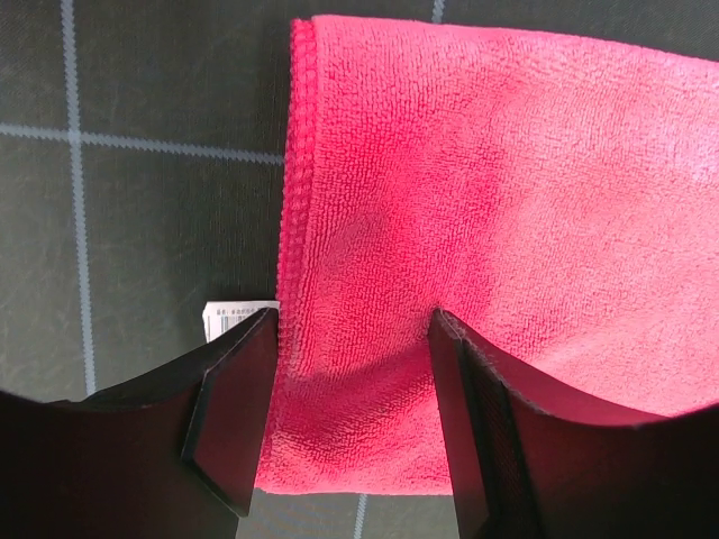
Can you tell how far the spot at (339, 294) is from the camera, in m?
Around 0.134 meters

Need to know if the spot at (346, 385) is further from the camera than the spot at (570, 87).
Yes

What distance is the spot at (153, 67) from the camera at, in m?
Around 0.127 meters

How far away does the spot at (454, 184) sit from the point where this was shot, in m?
Around 0.129 meters

